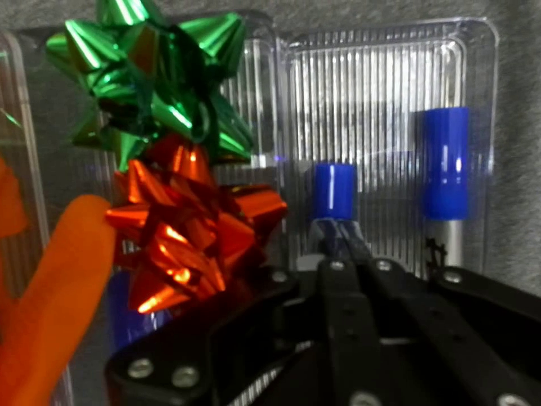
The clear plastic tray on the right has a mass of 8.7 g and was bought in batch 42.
Prompt: Depth of the blue cap seen at column 333, row 190 from the viewer? Answer in cm. Just the number.
Response: 17.3

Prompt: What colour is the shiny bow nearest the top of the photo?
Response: Metallic green

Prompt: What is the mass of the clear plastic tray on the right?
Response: 8.7 g

Prompt: Determine whether the spot at pixel column 369, row 369 is positioned farther from the camera than the spot seen at column 353, row 85.
Response: no

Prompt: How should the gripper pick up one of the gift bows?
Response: Grip it gently so its folded loops don't get crushed.

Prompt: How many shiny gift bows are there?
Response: There are two shiny gift bows.

